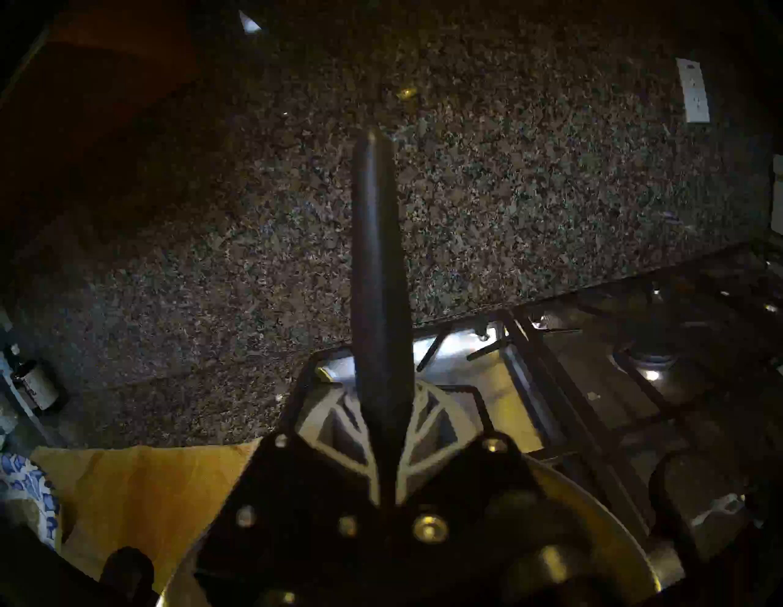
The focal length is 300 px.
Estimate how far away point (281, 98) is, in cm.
36.6
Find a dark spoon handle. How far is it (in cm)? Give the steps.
Location: (376, 262)
Edge pixels: (350, 319), (411, 316)
Size in the image = sqrt((411 - 350)^2 + (319 - 316)^2) = 61 px
Physical size ≈ 2.1 cm
Distance from the camera = focal length * physical size / size in the image = 300 * 2.1 / 61 = 10.3 cm
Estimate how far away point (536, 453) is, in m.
0.229
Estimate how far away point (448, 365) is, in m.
0.369
